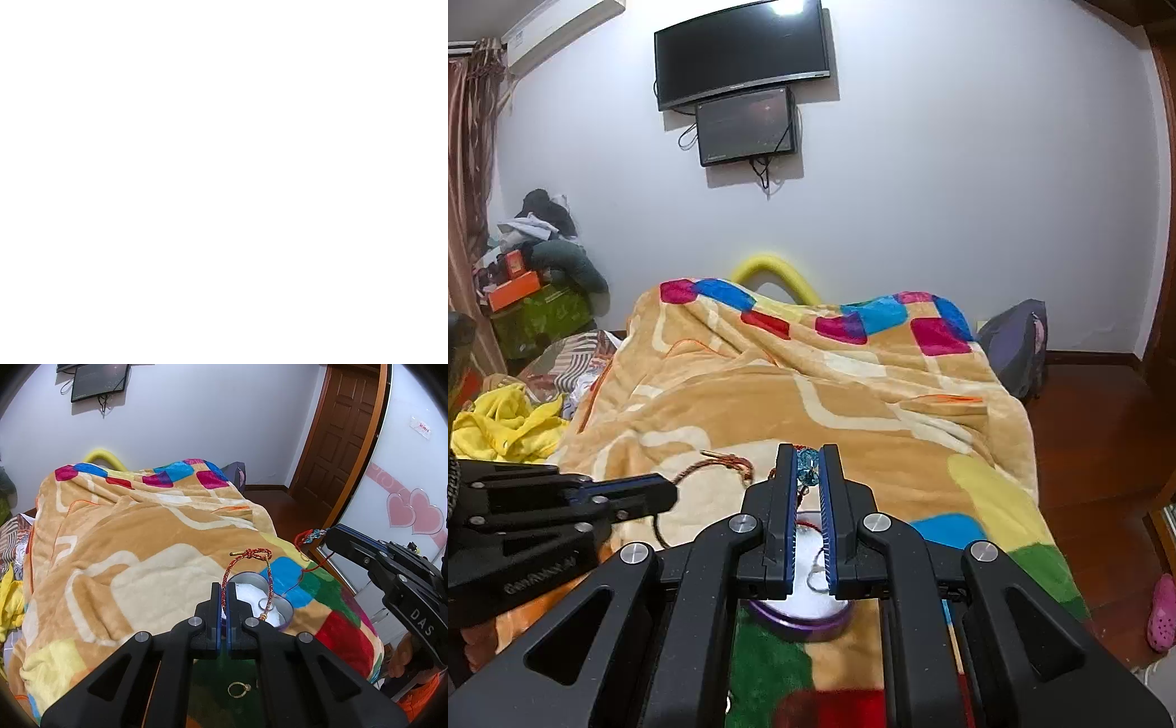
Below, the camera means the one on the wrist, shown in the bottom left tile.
the wooden door located at x=341, y=433 camera distance (cm) = 116.6
depth to the spot at pixel x=274, y=406 (cm) = 121.3
the spot at pixel x=327, y=566 depth from viewpoint (cm) = 113.2
viewer distance to the purple heart-shaped jewelry box located at x=285, y=609 (cm) = 19.9
lens-to-colourful blanket located at x=139, y=546 distance (cm) = 25.6
the spot at pixel x=302, y=496 distance from lens (cm) = 187.7
the spot at pixel x=295, y=410 camera depth (cm) = 130.6
